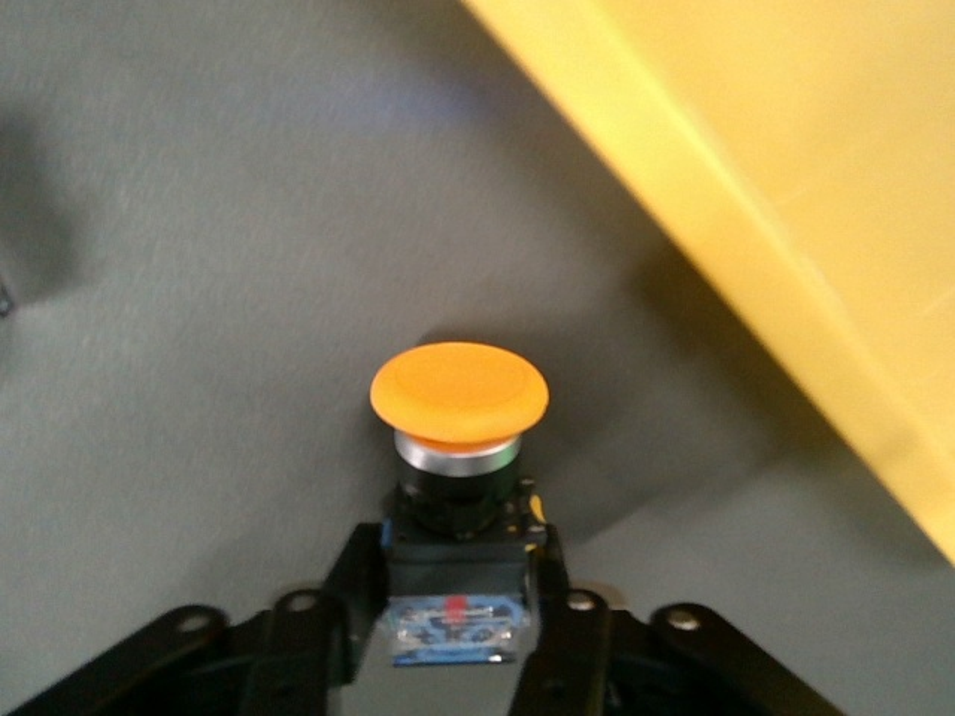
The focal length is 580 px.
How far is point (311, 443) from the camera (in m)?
0.148
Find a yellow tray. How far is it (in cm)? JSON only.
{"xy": [781, 130], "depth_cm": 13.0}
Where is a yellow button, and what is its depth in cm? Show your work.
Position in the image: (458, 396)
Edge pixels: (370, 396), (546, 396)
Apparent span = 546 - 370 = 176 px
Actual span: about 3.8 cm
Distance from the camera = focal length * actual span / apparent span = 580 * 3.8 / 176 = 12.5 cm
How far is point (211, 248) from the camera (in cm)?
12.9
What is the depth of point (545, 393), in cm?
12.9
